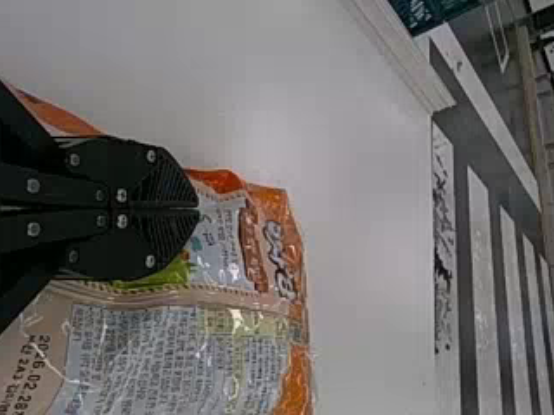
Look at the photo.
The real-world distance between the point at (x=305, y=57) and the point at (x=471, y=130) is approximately 360 cm.
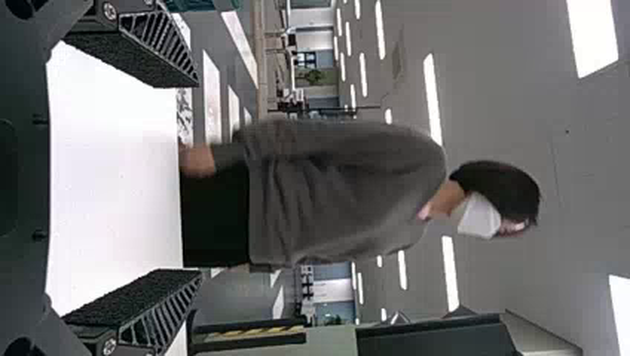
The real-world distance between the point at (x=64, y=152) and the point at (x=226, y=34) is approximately 441 cm.
